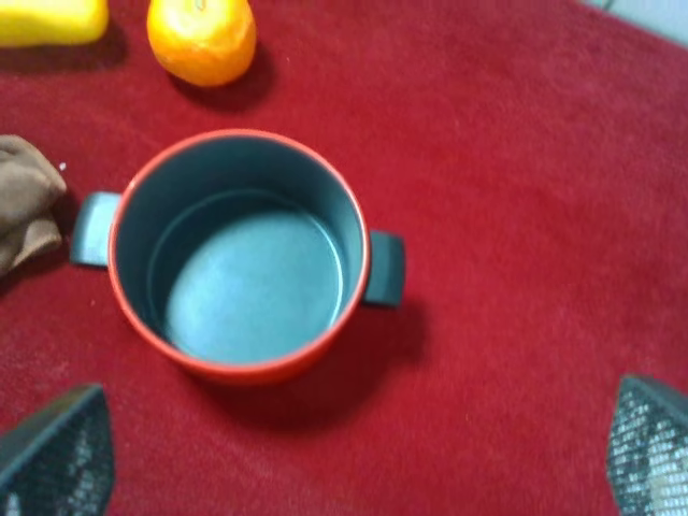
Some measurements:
Question: camera to the red pot at x=238, y=371 distance pls
Answer: Roughly 34.5 cm from the viewpoint.

Question: What's the z-distance of the point at x=303, y=286 from the camera?
Answer: Depth: 43.3 cm.

Question: What's the camera's distance to the point at x=289, y=275?
Answer: Somewhere near 43.5 cm.

Question: Please report the distance between the lens and the point at x=337, y=112.
Answer: Estimated at 48.5 cm.

Question: Give the depth of the point at x=309, y=434 relative to the camera.
Answer: Estimated at 40.6 cm.

Question: Give me the depth of the point at x=492, y=367.
Answer: That's 43.1 cm.

Question: How far from the camera would you say the point at x=224, y=389 is?
Answer: Roughly 41.0 cm from the viewpoint.

Question: Depth of the point at x=98, y=32 from the viewer?
Answer: Depth: 46.3 cm.

